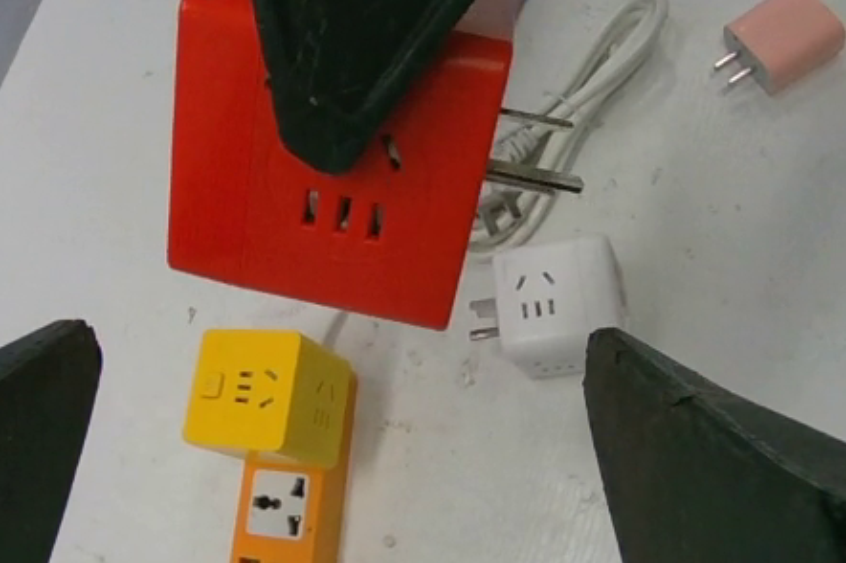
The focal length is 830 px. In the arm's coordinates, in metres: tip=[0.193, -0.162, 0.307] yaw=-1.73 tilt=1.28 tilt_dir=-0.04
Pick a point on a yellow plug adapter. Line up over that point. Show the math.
Yellow plug adapter: at (267, 410)
Spot straight below the gripper: (584, 487)
Error right in the image ≈ -0.133 m
Error up in the image ≈ 0.032 m
Image right, in the arm's axes = (cos(yaw), sin(yaw)) = (cos(-1.73), sin(-1.73)) = (-0.159, -0.987)
Image up, in the arm's axes = (-sin(yaw), cos(yaw)) = (0.987, -0.159)
Move = error right × image right + error up × image up = -0.133 × (-0.159, -0.987) + 0.032 × (0.987, -0.159) = (0.053, 0.126) m
Target = tip + move = (0.193, -0.162) + (0.053, 0.126) = (0.246, -0.036) m
Length of the move = √(0.053² + 0.126²) = 0.137 m
Lined up before the move (within 0.02 m)? 0.137 ≥ 0.02, so no
